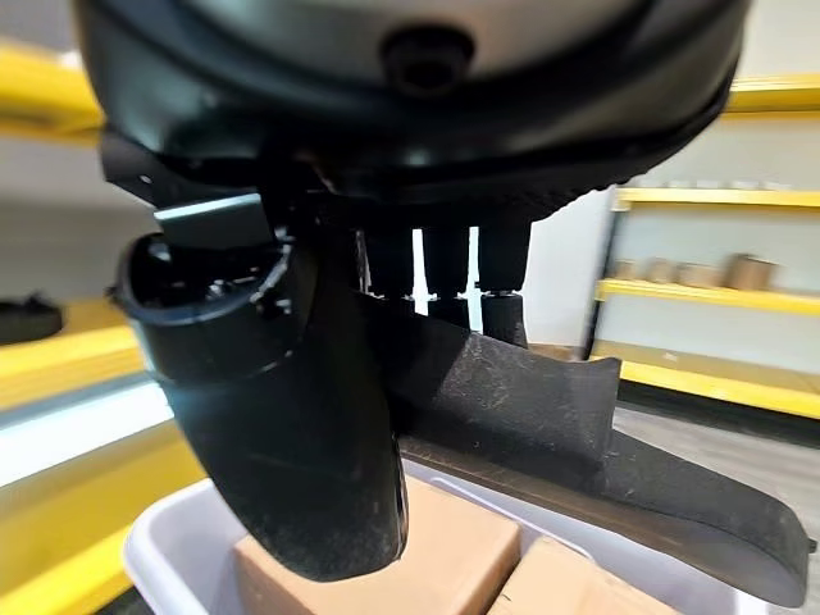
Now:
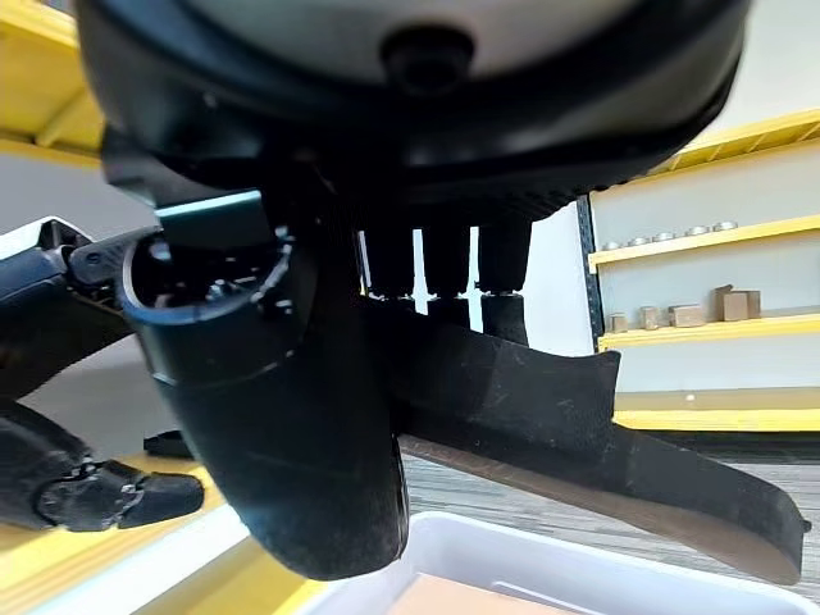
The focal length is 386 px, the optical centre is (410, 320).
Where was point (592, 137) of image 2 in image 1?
on the gripper
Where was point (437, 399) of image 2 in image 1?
moved
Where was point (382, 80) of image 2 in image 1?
on the gripper
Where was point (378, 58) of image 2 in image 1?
on the gripper
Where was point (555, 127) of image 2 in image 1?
on the gripper
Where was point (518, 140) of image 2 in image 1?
on the gripper
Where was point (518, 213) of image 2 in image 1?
on the gripper
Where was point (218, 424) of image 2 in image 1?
on the gripper
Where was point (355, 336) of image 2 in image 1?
on the gripper
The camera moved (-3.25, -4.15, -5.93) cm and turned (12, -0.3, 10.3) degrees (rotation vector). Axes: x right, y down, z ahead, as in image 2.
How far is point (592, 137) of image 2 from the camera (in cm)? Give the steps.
In image 1: it moves with the camera, so can't triangulate
Depth ≈ 5.6 cm
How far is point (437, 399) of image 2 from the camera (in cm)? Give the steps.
In image 1: it moved, so can't triangulate
Depth ≈ 8.6 cm
